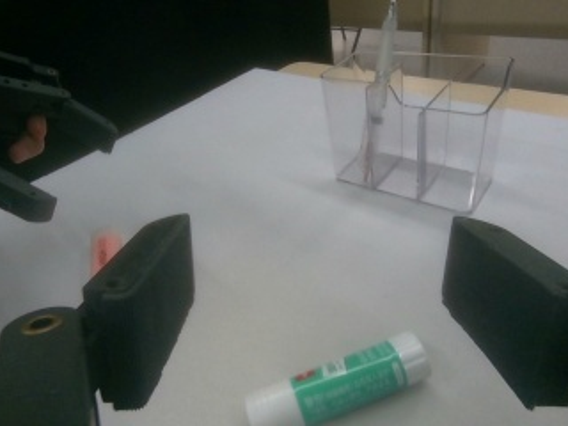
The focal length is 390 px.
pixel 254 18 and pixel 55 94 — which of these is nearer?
pixel 55 94

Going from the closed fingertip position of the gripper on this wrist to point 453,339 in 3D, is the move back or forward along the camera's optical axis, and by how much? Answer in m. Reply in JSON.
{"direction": "forward", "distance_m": 0.112}

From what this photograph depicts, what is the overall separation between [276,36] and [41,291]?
4.280ft

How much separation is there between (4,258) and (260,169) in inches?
10.40

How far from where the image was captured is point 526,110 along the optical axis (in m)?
0.441

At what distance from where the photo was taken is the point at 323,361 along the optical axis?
22.9cm

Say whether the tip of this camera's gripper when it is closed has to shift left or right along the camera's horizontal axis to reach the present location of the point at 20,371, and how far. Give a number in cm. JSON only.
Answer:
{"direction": "left", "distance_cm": 4.5}

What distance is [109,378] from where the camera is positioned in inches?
2.69

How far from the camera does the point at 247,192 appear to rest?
1.247ft

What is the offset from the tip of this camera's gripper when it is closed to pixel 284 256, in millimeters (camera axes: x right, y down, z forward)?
(-8, 28, 191)

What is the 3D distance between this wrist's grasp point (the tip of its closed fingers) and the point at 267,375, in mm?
149

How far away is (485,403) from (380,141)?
194 millimetres

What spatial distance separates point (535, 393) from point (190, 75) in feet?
4.076

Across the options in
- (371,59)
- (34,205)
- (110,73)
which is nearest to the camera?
(34,205)

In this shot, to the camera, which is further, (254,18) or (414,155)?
(254,18)

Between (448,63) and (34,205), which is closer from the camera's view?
(34,205)

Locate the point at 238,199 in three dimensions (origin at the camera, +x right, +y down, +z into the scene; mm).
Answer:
(-44, -13, 374)

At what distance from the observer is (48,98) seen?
267mm

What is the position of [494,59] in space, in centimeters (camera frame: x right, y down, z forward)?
(15.0, -11.0, 27.4)

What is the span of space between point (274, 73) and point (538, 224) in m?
0.468

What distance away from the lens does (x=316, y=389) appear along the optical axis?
0.192 meters

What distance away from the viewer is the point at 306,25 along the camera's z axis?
147.1 centimetres

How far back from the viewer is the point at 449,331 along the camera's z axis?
0.230 metres

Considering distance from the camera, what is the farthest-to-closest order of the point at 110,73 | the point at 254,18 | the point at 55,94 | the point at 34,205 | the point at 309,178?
the point at 254,18, the point at 110,73, the point at 309,178, the point at 55,94, the point at 34,205

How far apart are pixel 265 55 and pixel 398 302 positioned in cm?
131.6

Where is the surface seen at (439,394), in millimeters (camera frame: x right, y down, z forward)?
(82, 96, 203)

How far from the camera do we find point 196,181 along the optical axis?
0.413 meters
